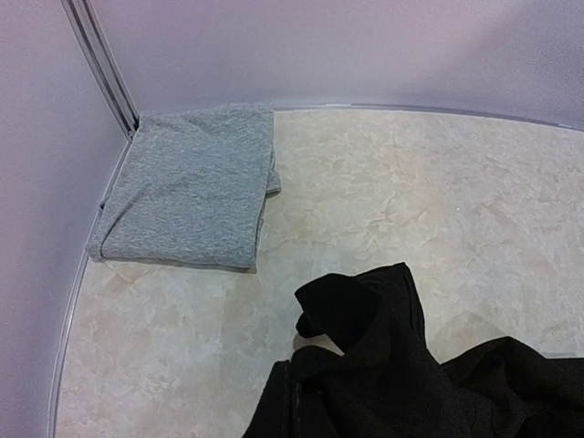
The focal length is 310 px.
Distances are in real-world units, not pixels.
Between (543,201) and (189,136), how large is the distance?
548 mm

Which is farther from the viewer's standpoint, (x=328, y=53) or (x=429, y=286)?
(x=328, y=53)

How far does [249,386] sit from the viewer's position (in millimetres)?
268

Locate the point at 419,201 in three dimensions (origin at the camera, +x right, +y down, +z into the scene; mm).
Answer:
(166, -17, 375)

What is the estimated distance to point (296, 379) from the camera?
0.079 meters

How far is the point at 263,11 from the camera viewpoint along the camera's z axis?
1.212 feet

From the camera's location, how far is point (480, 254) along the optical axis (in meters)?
0.328

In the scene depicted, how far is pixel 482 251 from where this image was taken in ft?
1.082

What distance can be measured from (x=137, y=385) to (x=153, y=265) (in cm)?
14.3

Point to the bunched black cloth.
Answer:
(383,365)

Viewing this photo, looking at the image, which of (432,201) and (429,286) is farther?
(432,201)

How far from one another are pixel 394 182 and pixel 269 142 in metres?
0.175

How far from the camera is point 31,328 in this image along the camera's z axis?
0.268 meters

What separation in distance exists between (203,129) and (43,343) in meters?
0.377

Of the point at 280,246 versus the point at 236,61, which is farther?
the point at 236,61

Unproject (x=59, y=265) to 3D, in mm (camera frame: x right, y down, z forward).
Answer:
(-312, 70, 338)

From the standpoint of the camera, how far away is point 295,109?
483 millimetres

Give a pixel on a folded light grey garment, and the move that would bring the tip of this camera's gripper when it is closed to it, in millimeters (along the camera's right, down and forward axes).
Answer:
(187,182), offset (-131, -93, 288)

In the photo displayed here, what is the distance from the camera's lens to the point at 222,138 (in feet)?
1.410
